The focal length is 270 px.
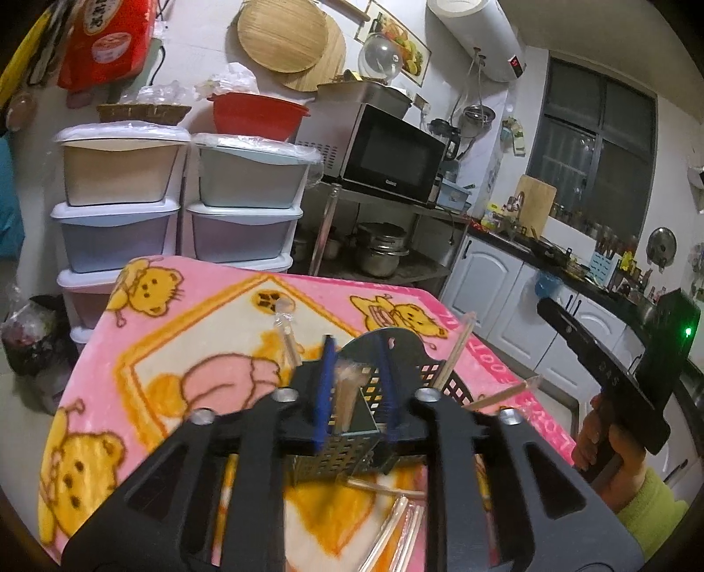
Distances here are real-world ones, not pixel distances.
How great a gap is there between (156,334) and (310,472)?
30.5 cm

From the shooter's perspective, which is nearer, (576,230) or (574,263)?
(574,263)

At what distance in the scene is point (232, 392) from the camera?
0.303 meters

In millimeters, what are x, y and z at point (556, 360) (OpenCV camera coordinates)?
(1292, 506, 1295)

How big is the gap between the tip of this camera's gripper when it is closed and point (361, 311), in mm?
464

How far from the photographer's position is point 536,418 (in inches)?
15.15

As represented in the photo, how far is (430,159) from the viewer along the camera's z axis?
913mm

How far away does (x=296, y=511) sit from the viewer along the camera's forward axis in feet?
0.622

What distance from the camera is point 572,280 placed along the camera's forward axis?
3.916 feet

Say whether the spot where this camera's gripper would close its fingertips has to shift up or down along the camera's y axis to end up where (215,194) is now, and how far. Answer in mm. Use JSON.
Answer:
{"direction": "up", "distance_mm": 242}

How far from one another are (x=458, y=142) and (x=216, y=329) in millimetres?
1304

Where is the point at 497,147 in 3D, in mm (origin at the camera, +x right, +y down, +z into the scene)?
(1133, -1030, 1702)

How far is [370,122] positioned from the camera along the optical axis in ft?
2.409

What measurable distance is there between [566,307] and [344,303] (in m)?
1.438

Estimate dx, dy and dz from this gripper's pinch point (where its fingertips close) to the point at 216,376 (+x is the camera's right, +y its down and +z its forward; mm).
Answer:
(-181, 94, 186)

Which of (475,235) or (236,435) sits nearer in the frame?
(236,435)

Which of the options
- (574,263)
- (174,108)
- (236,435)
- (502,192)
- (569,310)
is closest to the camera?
(236,435)

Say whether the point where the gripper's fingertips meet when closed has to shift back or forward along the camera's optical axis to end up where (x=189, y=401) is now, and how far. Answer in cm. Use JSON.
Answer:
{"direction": "forward", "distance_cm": 13.2}

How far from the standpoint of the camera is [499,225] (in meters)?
1.851

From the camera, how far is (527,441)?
0.048 metres

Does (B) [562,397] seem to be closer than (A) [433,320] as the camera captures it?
No

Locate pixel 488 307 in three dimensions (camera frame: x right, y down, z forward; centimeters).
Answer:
(89.2, 17.6, 160.7)

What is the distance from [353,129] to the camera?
2.404 ft

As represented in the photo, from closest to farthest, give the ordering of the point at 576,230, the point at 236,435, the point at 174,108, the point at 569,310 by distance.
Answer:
the point at 236,435 < the point at 174,108 < the point at 569,310 < the point at 576,230

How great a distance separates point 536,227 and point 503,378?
1.735m

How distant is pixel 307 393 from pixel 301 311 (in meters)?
0.456

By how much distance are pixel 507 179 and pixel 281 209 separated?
1960mm
